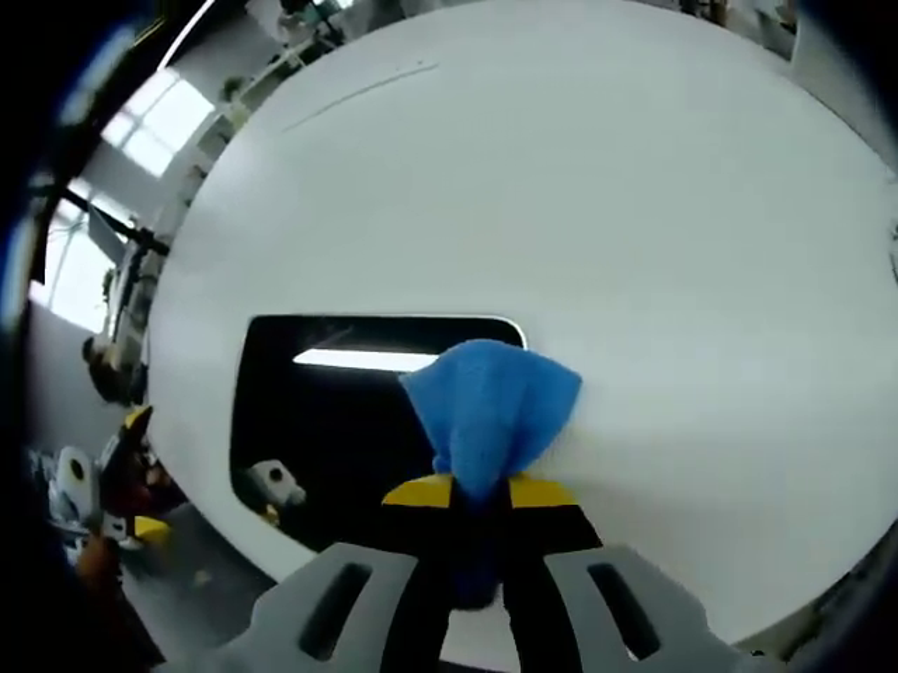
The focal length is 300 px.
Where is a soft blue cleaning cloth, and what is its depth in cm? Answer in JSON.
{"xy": [494, 400], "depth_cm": 10.2}
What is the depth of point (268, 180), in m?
0.29
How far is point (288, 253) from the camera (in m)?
0.22
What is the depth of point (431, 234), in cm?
17.7
